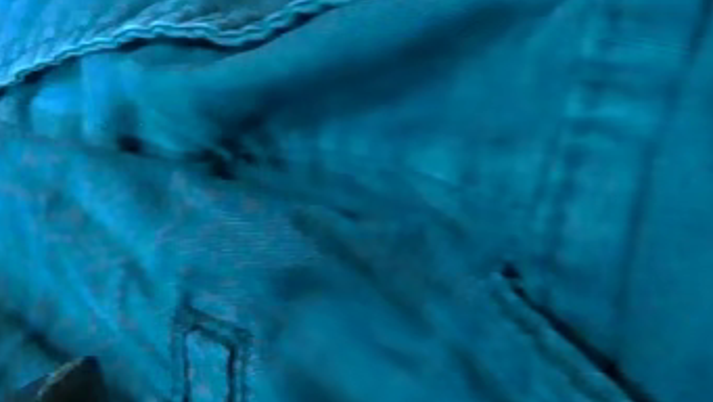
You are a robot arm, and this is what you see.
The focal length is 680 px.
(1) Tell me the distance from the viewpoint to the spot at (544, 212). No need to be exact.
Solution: roughly 11 cm
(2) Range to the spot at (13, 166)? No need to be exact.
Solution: roughly 18 cm
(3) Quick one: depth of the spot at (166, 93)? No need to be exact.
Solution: roughly 16 cm
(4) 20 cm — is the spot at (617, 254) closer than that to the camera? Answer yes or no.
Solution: yes
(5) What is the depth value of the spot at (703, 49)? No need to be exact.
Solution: roughly 10 cm
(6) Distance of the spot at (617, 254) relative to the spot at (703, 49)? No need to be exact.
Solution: roughly 4 cm
